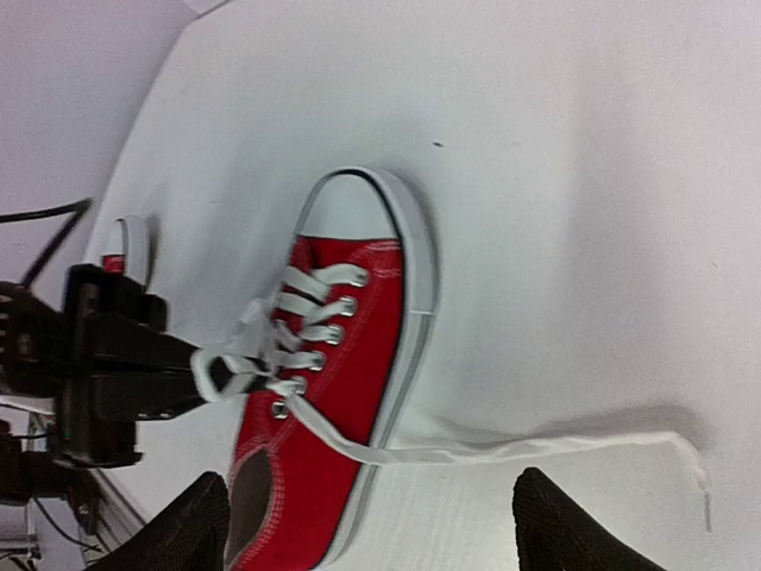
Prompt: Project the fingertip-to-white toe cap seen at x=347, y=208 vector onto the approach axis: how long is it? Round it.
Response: 0.16 m

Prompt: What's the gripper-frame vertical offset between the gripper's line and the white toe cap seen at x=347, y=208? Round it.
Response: up 0.03 m

